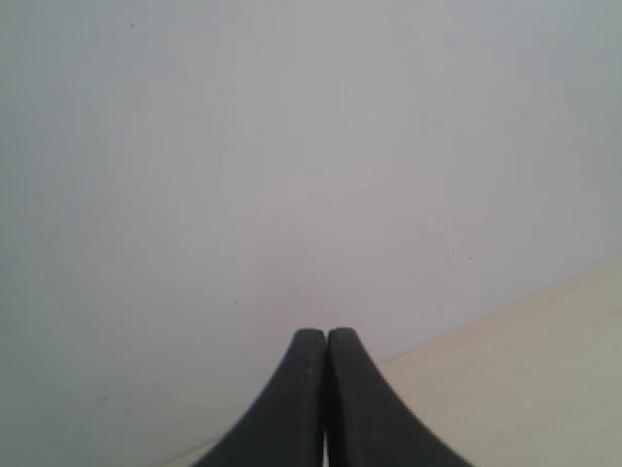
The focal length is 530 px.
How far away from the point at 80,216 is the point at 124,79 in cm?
15.6

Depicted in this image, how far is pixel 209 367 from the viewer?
2.223 feet

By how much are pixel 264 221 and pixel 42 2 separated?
29.9 centimetres

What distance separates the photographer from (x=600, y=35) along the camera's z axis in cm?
57.4

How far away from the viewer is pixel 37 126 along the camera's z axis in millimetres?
537

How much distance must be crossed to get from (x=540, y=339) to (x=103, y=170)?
496mm

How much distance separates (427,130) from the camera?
23.14 inches

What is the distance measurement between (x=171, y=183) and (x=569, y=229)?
0.474 metres

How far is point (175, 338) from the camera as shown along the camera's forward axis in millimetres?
657

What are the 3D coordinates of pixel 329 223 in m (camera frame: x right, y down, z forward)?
(0.021, -0.011, 0.617)

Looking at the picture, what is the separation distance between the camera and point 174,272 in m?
0.619

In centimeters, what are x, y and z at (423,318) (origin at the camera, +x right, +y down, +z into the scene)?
(14.2, 10.7, 67.6)

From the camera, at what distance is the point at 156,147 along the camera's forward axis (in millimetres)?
559

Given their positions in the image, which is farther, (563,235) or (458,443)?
(563,235)

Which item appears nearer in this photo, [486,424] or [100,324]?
[486,424]

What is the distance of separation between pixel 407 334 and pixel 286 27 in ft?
1.295

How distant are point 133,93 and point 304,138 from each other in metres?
0.178

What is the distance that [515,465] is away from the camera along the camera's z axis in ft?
1.427

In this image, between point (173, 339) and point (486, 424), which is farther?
point (173, 339)

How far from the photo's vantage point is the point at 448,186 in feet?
2.021

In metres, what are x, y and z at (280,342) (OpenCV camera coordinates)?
(-0.038, 0.136, 0.669)
